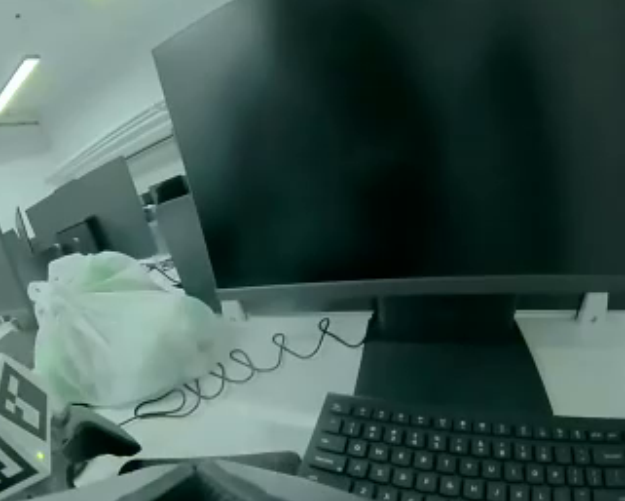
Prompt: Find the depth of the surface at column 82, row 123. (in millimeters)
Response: about 3426 mm

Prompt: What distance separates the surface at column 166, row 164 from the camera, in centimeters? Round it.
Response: about 390 cm

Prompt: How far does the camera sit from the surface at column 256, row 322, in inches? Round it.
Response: about 21 in

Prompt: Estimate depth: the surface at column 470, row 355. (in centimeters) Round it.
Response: about 36 cm

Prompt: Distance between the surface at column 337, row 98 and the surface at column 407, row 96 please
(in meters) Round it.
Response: about 0.06 m

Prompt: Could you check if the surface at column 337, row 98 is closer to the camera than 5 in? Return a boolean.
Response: false

